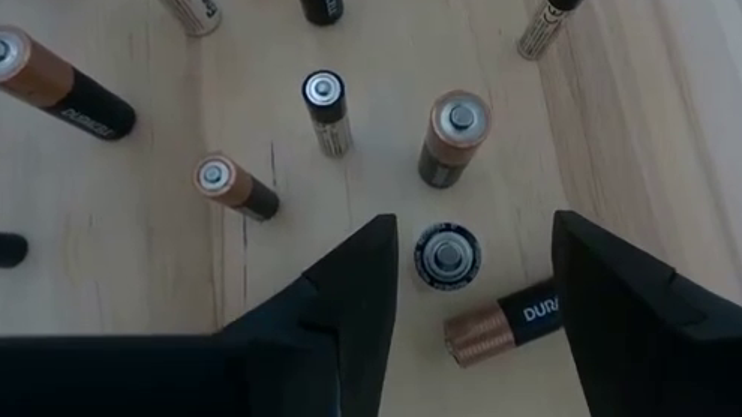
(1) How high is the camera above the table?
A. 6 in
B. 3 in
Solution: A.
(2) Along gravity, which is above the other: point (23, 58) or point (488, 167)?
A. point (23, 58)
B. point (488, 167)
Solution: A.
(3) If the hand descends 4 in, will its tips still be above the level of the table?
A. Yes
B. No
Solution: B.
